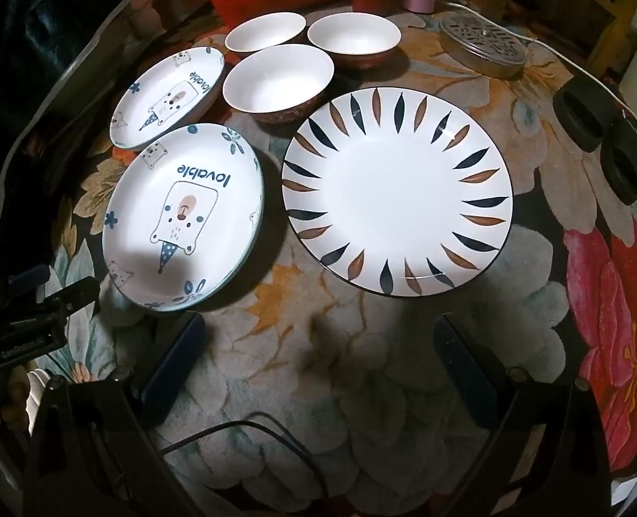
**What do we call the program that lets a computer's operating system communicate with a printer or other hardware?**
A device driver

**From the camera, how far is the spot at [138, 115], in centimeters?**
29.2

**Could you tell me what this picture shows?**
Several white plates and bowls, some with printed designs, sit on a flower-patterned tablecloth, with dark gripper parts in the foreground.

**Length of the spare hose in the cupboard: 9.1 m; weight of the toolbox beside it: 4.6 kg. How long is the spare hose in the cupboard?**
The spare hose is 9.1 m long.

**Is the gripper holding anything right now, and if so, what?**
No, it's holding nothing.

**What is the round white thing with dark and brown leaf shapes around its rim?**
A plate

